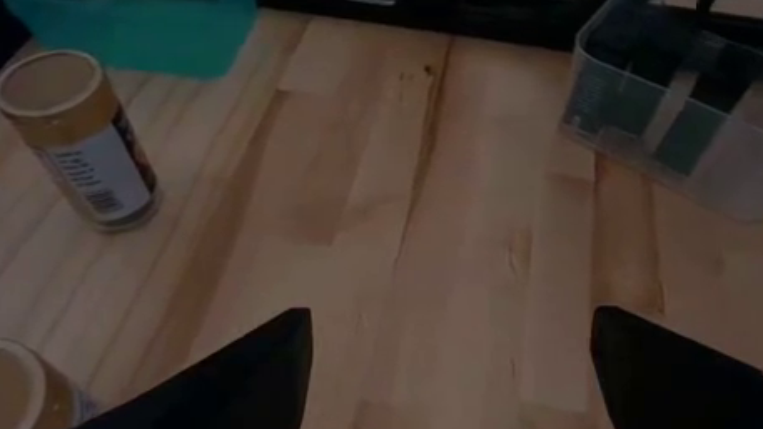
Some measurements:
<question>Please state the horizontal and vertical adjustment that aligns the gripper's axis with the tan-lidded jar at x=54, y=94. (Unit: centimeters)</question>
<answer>Left: 21.5 centimeters; up: 3.0 centimeters</answer>
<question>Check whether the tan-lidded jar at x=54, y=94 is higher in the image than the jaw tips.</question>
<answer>Yes</answer>
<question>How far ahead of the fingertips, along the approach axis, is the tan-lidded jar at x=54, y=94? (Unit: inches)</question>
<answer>8.7 inches</answer>
